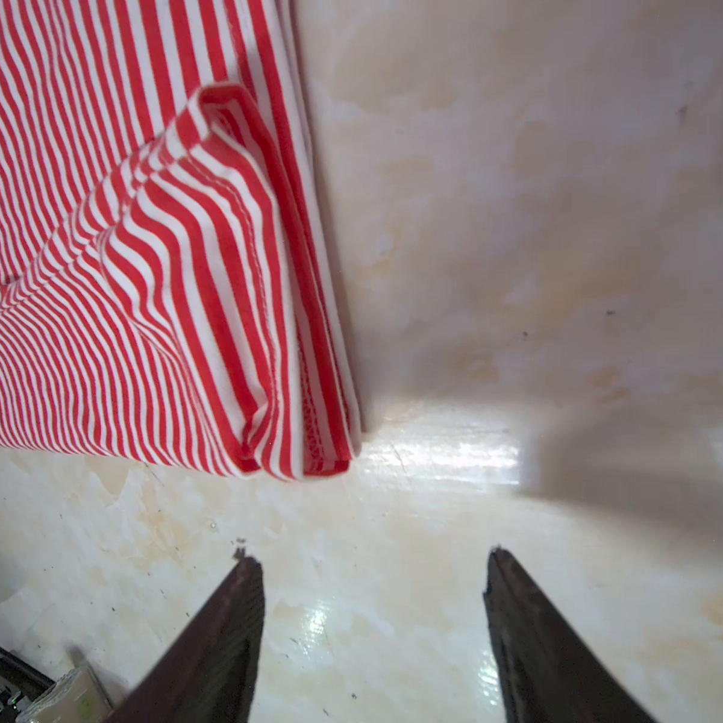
> Compute the distance along the gripper's forward axis from the finger tips to the striped cloth seen at <66, 224>. In m, please.
About 0.112m, forward only.
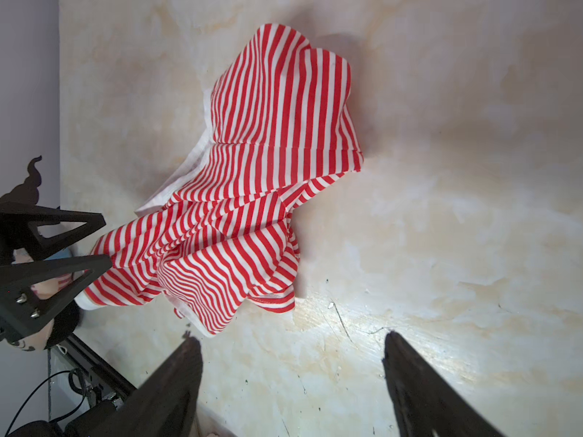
> Compute the distance along the gripper's forward axis from the finger tips to the cloth seen at <208, 249>. In m, please.
About 0.133m, forward only.
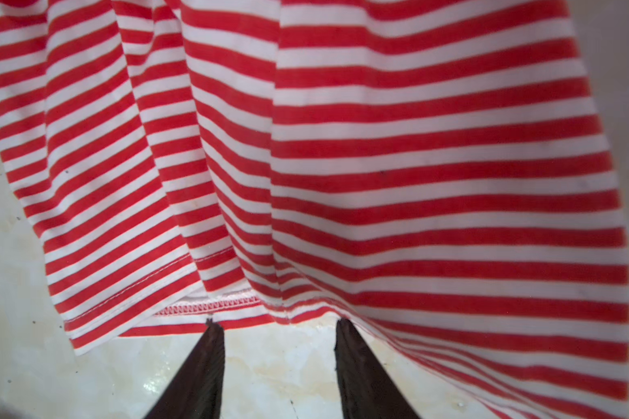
> Compute the distance along the gripper's forward axis from the finger tips to the striped cloth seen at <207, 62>. In m, please.
About 0.045m, forward only.
